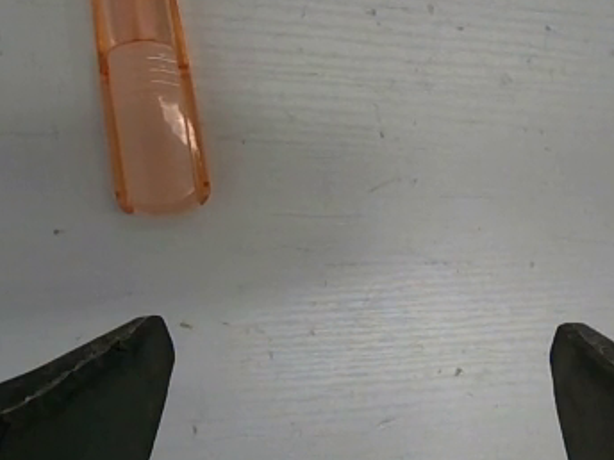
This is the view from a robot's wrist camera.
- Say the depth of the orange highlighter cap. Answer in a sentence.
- The camera sees the orange highlighter cap at a depth of 7.6 inches.
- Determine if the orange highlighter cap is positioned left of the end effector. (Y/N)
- Y
